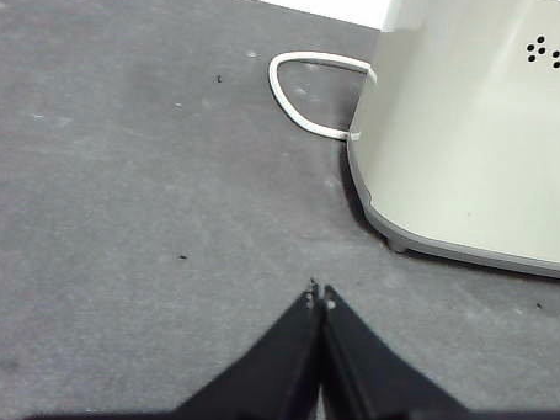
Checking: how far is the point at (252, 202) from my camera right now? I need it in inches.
Estimated at 14.7 in.
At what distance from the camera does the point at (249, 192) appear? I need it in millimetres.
Somewhere near 383 mm.
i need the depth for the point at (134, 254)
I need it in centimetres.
31.4 cm or so.
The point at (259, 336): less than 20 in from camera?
yes
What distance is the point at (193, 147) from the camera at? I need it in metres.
0.415 m from the camera.
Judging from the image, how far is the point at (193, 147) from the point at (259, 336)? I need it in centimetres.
About 17.8 cm apart.
